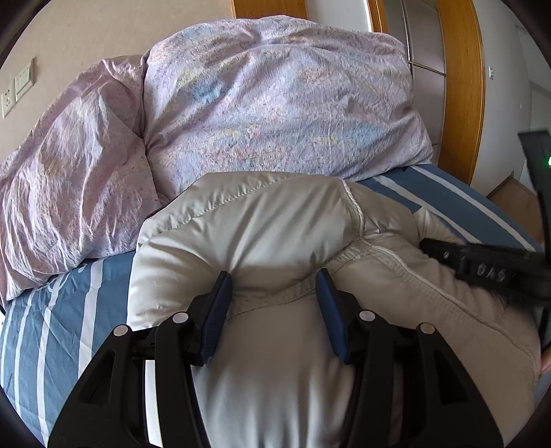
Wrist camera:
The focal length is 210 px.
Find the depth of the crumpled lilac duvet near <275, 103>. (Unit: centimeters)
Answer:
26.9 cm
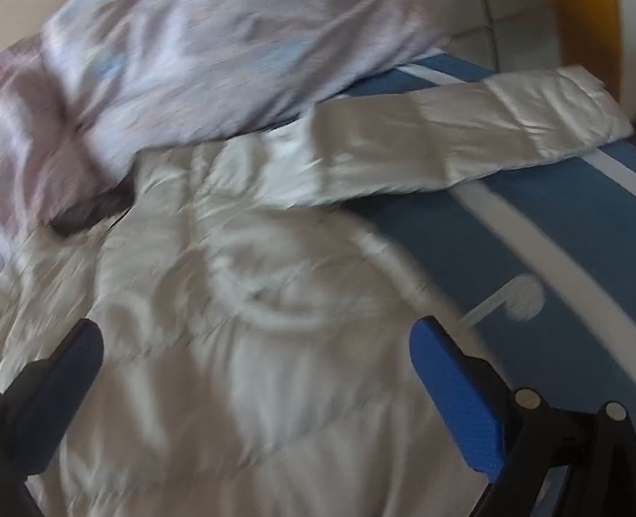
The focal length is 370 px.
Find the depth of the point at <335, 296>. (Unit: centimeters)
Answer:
22.9 cm
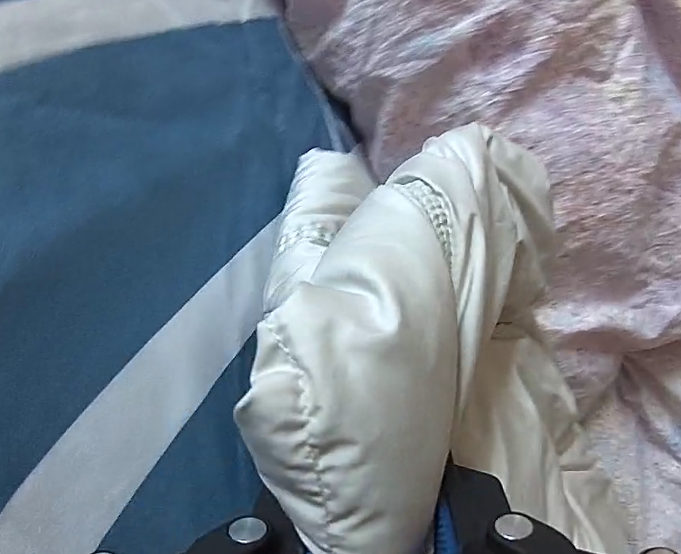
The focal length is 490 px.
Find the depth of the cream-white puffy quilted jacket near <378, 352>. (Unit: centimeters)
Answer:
8.6 cm
